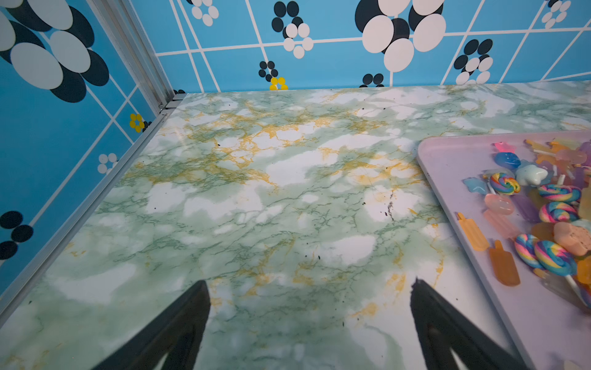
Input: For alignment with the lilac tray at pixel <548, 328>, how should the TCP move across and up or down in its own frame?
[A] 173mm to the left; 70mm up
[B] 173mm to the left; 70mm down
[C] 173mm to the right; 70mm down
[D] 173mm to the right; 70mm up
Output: C
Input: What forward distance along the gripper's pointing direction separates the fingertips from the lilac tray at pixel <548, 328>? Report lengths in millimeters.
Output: 22mm
